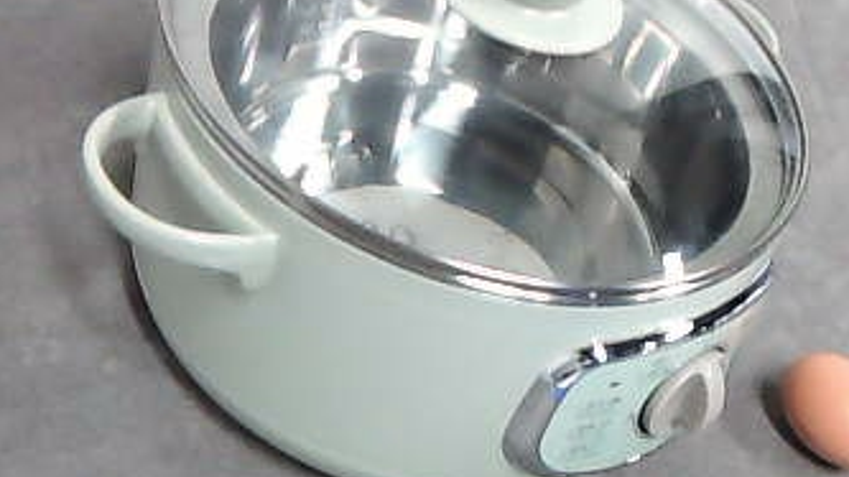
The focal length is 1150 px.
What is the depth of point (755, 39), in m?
0.484
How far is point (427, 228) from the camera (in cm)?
53.4
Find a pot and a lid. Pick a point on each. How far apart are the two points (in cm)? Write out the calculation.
Pot: at (470, 161), depth ≈ 53.4 cm
Lid: at (373, 85), depth ≈ 50.9 cm
Difference in the image plane ≈ 5.1 cm
Depth difference = 53.4 − 50.9 = 2.5 cm
Distance = √(difference in the image plane² + depth difference²) = √(5.1² + 2.5²) = 5.7 cm
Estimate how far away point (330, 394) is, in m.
0.386
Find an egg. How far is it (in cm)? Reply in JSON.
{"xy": [837, 404], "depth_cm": 50.5}
